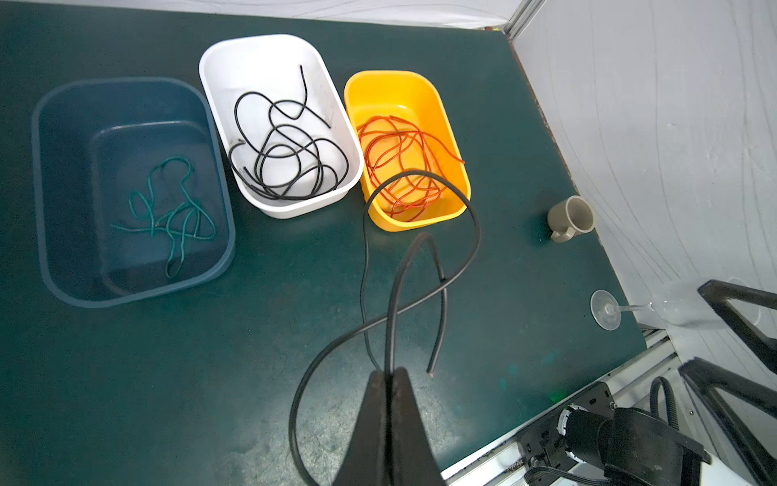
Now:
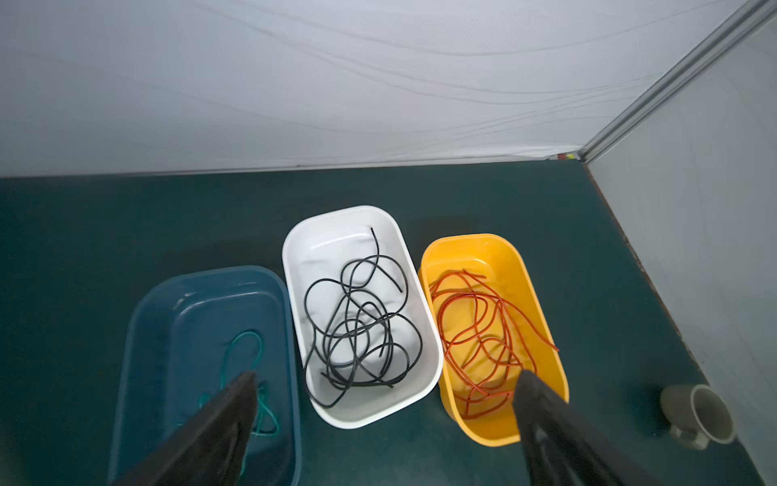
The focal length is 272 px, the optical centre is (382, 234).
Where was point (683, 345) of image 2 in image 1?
[570, 181]
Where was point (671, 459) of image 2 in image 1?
[549, 254]
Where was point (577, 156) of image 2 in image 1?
[502, 30]
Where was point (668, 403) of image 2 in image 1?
[552, 215]
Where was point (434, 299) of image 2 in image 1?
[361, 136]
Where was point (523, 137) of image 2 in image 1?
out of view
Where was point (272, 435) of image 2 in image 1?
[211, 238]
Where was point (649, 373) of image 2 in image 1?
[542, 199]
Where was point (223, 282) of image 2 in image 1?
[138, 98]
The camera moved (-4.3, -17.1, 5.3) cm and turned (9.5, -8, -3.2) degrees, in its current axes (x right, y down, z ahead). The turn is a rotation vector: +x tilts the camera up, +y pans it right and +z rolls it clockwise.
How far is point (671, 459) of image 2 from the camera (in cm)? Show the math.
Same point in image 1: (549, 254)
Lens distortion: small, but non-square pixels can throw off triangulation
Depth by eye ~ 39.3 cm
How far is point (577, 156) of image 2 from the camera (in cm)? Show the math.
Same point in image 1: (502, 30)
Lens distortion: small, but non-square pixels can throw off triangulation
Depth by eye ~ 66.2 cm
